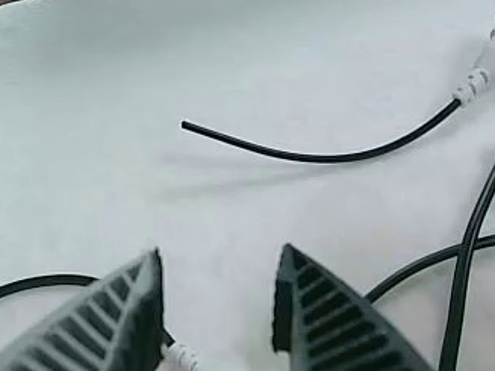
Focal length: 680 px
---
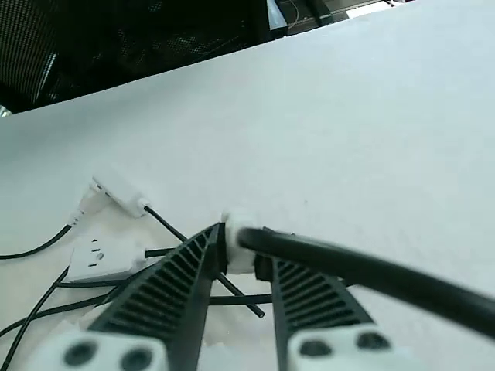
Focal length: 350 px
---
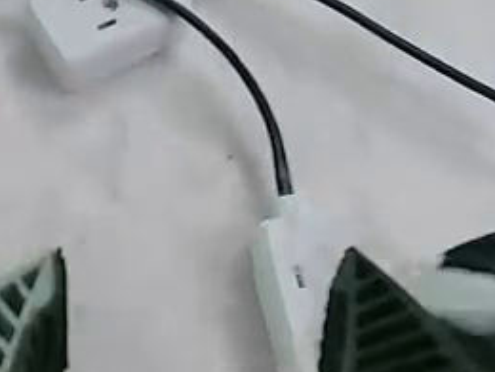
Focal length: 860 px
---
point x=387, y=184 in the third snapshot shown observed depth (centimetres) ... 28
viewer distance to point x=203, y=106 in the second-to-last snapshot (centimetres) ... 37
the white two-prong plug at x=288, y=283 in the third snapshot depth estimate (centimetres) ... 26
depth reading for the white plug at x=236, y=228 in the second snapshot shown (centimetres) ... 12
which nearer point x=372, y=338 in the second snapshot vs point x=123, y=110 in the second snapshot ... point x=372, y=338 in the second snapshot
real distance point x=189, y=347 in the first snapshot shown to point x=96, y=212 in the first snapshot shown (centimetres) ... 9
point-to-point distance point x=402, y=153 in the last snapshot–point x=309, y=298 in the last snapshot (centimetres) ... 6
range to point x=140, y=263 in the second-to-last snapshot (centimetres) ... 26
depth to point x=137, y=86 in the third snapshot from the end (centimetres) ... 38
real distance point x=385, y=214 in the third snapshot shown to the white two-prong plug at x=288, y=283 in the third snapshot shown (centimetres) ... 4
